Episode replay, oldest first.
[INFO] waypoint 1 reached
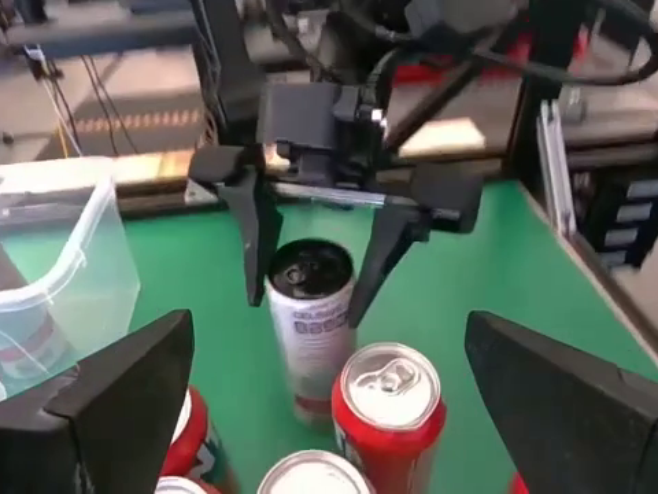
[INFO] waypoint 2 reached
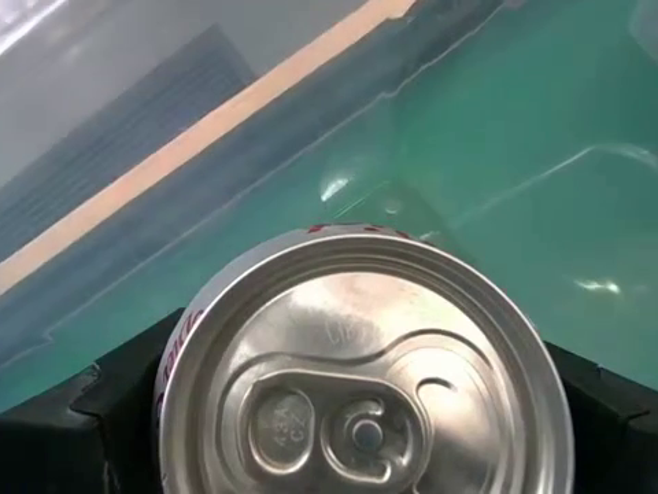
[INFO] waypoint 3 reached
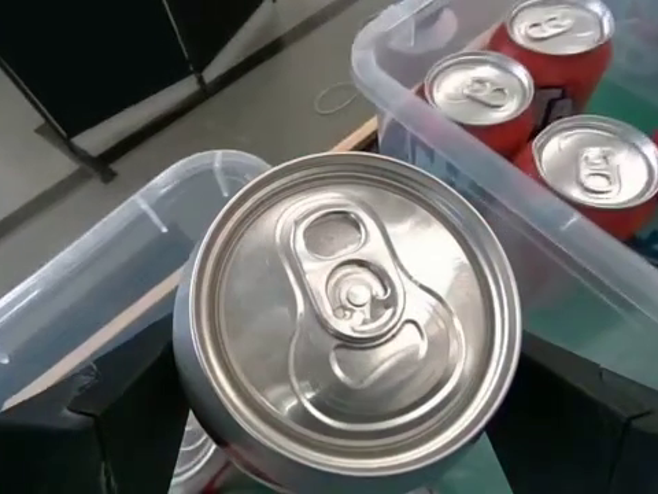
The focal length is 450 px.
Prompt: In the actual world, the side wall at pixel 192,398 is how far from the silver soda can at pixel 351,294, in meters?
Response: 0.034 m.

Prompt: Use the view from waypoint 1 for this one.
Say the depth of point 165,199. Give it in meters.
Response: 0.586 m.

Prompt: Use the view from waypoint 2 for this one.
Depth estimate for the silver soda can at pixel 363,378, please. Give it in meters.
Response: 0.067 m.

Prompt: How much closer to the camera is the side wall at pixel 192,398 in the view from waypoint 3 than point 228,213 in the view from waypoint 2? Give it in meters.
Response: 0.123 m.

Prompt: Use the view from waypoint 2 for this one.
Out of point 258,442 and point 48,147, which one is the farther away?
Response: Point 48,147.

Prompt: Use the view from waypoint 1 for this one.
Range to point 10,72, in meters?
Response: 3.226 m.

